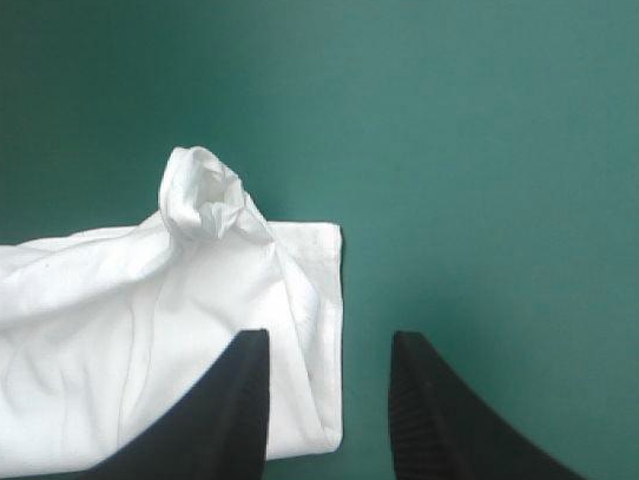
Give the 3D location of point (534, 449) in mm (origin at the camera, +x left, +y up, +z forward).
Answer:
(-29, -28, 79)

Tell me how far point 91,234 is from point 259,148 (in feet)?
0.39

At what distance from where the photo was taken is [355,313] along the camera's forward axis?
327 mm

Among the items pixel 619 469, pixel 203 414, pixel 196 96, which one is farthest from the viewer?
pixel 196 96

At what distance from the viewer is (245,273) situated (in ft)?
1.10

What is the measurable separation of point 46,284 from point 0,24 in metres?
0.20

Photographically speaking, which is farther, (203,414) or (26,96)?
(26,96)

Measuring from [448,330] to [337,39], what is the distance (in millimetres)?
183

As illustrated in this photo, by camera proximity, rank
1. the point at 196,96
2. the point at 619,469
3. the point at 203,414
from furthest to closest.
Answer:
the point at 196,96
the point at 619,469
the point at 203,414

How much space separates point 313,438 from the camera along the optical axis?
0.32 metres

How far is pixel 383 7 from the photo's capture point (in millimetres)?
345

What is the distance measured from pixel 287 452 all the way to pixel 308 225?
12.4cm

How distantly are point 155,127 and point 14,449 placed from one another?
21.1 centimetres

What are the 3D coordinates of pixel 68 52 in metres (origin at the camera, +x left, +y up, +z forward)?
(0.167, 0.125, 0.388)

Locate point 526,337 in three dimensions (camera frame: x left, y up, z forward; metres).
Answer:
(-0.108, -0.051, 0.306)

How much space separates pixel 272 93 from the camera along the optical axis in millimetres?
353

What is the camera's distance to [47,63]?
39.1 centimetres

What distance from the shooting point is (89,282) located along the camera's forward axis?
32.2 centimetres

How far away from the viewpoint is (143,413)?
1.113 feet

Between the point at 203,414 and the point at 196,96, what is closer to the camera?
the point at 203,414

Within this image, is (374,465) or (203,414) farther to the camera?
(374,465)

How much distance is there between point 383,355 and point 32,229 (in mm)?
237

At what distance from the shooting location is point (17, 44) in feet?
1.31
